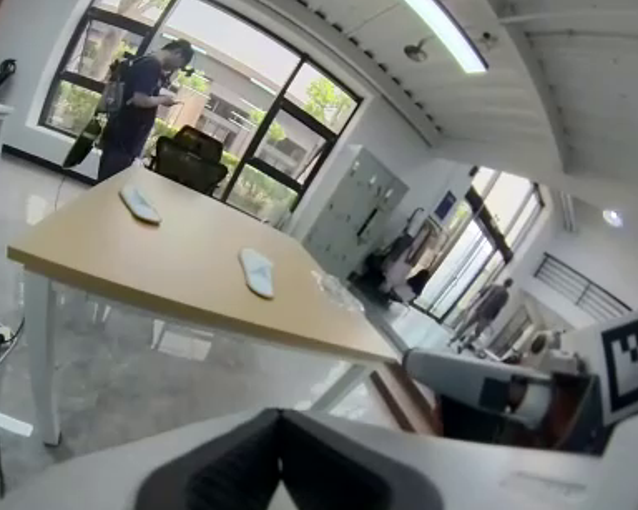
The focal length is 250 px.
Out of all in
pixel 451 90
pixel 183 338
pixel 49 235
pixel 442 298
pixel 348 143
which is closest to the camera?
pixel 49 235

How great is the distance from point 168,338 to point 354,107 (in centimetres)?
344.1

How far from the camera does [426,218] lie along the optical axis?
3.730m

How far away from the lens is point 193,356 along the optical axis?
1.126m

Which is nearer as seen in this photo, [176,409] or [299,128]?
[176,409]

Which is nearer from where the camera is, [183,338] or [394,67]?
[183,338]

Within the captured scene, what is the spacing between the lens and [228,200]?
122.75 inches

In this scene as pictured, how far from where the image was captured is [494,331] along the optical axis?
5.985m

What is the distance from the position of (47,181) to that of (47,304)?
268.8 cm

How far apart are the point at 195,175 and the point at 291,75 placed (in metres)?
2.069

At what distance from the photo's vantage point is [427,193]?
3.866m

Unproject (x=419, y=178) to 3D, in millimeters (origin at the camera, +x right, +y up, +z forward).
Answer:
(1499, 1136, 3700)

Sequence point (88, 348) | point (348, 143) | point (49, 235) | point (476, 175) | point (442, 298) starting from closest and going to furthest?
point (49, 235) < point (88, 348) < point (348, 143) < point (476, 175) < point (442, 298)

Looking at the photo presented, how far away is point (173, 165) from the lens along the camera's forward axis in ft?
4.913

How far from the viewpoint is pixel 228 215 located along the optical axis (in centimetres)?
111.1

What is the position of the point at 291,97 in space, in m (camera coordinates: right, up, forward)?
(-0.273, 1.982, 2.921)

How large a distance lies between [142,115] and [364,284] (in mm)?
3571

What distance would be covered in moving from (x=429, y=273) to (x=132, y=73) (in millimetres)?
4685

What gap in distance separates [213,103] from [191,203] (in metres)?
2.439

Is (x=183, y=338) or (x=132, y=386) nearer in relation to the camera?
(x=132, y=386)

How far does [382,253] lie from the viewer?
3.816m

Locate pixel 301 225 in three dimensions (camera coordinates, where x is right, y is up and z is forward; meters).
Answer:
(-0.207, 0.370, 3.088)

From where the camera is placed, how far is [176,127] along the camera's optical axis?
2560 mm
